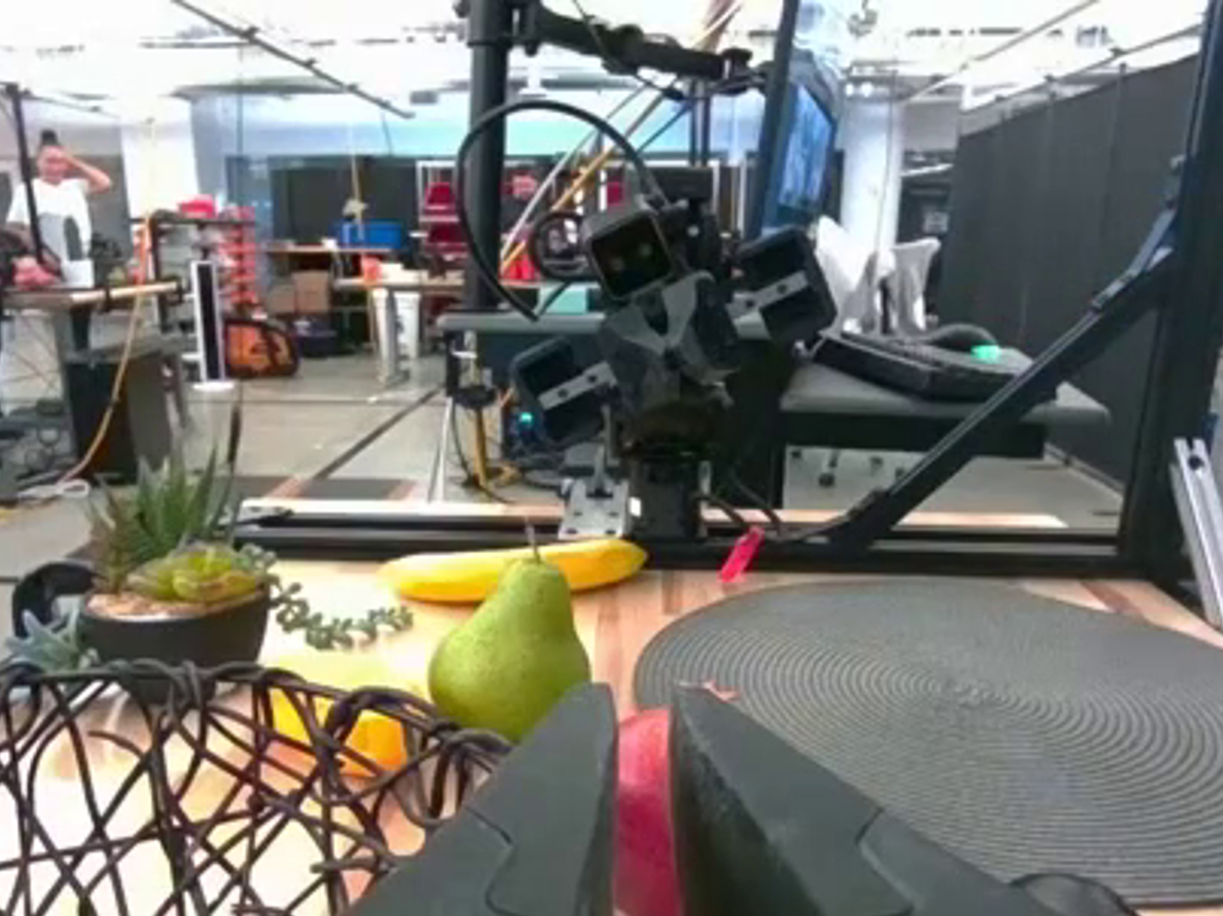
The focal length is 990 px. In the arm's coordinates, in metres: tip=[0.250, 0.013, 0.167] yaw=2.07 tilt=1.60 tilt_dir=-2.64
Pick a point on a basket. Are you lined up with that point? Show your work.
Basket: pixel (77, 838)
Spot straight below the gripper: below the image
Error right in the image ~ -0.229 m
Error up in the image ~ 0.281 m
Image right, in the arm's axes = (cos(yaw), sin(yaw)) = (cos(2.07), sin(2.07)) = (-0.479, 0.878)
Image up, in the arm's axes = (-sin(yaw), cos(yaw)) = (-0.878, -0.479)
Move = error right * image right + error up * image up = -0.229 * (-0.479, 0.878) + 0.281 * (-0.878, -0.479) = (-0.137, -0.336) m
Goal = tip + move = (0.250, 0.013) + (-0.137, -0.336) = (0.113, -0.323) m
Length of the move = sqrt((-0.137)**2 + (-0.336)**2) = 0.363 m
Lined up (within 0.02 m)? 0.363 >= 0.02, so no
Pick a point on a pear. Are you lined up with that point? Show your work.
Pear: pixel (508, 662)
Spot straight below the gripper: below the image
Error right in the image ~ -0.036 m
Error up in the image ~ 0.346 m
Image right, in the arm's axes = (cos(yaw), sin(yaw)) = (cos(2.07), sin(2.07)) = (-0.479, 0.878)
Image up, in the arm's axes = (-sin(yaw), cos(yaw)) = (-0.878, -0.479)
Move = error right * image right + error up * image up = -0.036 * (-0.479, 0.878) + 0.346 * (-0.878, -0.479) = (-0.287, -0.197) m
Goal = tip + move = (0.250, 0.013) + (-0.287, -0.197) = (-0.037, -0.184) m
Length of the move = sqrt((-0.287)**2 + (-0.197)**2) = 0.348 m
Lined up (within 0.02 m)? 0.348 >= 0.02, so no
